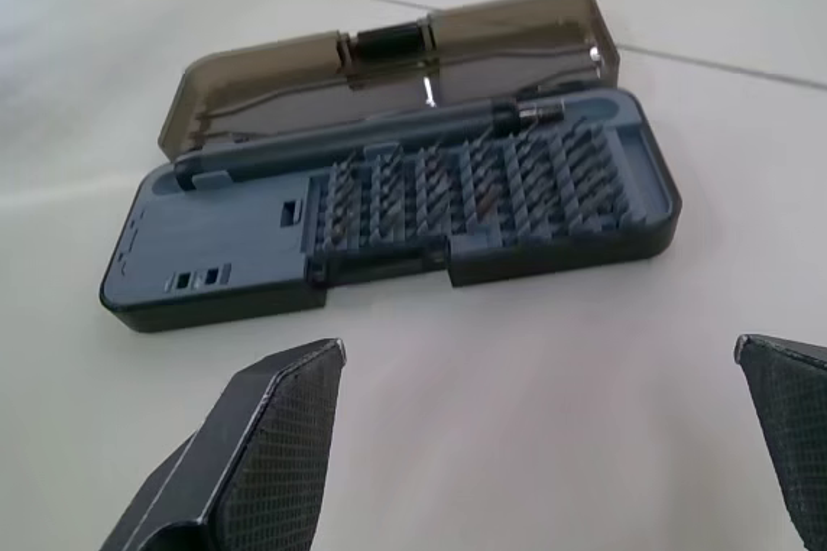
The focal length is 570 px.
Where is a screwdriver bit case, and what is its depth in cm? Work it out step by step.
Position in the image: (470, 143)
Edges: (136, 194), (645, 117)
Span in pixels = sqrt((645 - 136)**2 + (194 - 117)**2) = 515 px
Real span ~ 20.7 cm
Distance = focal length * real span / span in pixels = 570 * 20.7 / 515 = 22.9 cm
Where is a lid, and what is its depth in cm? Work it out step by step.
Position in the image: (535, 45)
Edges: (171, 107), (608, 33)
Span in pixels = sqrt((608 - 171)**2 + (107 - 33)**2) = 443 px
Real span ~ 21.4 cm
Distance = focal length * real span / span in pixels = 570 * 21.4 / 443 = 27.5 cm
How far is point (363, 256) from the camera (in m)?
0.20
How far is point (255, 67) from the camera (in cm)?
28.9
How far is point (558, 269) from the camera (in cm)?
20.5
